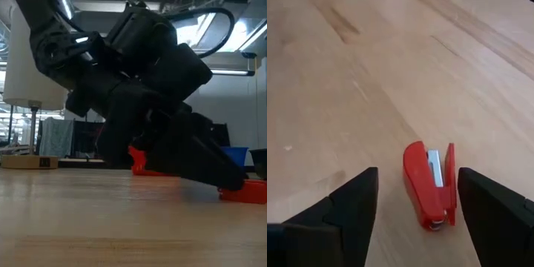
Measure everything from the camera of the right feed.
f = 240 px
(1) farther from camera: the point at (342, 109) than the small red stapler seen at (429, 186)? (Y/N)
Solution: Y.
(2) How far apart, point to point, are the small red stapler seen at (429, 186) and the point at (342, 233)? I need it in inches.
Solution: About 2.2 in.
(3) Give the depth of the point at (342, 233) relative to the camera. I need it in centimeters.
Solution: About 5.9 cm.
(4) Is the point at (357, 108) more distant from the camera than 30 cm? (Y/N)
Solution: N.
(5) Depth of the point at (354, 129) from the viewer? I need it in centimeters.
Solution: About 14.7 cm.
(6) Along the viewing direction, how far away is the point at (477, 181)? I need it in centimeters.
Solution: About 8.9 cm.
